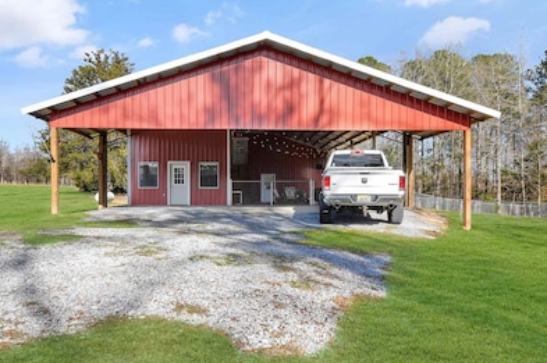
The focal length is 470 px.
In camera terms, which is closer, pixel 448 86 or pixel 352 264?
pixel 352 264

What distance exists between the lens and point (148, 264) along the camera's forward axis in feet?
25.5

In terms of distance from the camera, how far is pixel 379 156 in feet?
48.4

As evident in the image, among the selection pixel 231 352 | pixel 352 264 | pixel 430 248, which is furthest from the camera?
pixel 430 248

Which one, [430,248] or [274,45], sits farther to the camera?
[274,45]

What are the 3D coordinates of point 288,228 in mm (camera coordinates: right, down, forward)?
(417, 1353, 13267)

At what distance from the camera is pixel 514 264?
9209 millimetres

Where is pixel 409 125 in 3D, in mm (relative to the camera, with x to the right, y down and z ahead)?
(4582, -1870, 16084)

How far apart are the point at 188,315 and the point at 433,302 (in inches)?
133

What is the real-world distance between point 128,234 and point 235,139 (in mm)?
12898

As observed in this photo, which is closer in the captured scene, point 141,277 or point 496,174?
point 141,277

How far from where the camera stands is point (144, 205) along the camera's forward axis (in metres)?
21.4

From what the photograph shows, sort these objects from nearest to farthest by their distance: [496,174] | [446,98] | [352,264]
[352,264] < [446,98] < [496,174]

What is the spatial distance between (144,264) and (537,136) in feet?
120

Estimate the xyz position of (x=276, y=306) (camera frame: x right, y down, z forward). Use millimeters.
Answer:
(28, 1616, 5959)

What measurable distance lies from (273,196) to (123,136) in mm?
12909

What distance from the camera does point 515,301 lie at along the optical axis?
6.65 metres

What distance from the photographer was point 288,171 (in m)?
25.8

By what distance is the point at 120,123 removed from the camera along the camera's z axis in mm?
15722

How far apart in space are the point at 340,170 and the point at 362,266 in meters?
4.57

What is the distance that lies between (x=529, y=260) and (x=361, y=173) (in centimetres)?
454

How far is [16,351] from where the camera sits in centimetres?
451

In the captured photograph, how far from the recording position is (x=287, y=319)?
18.3 ft
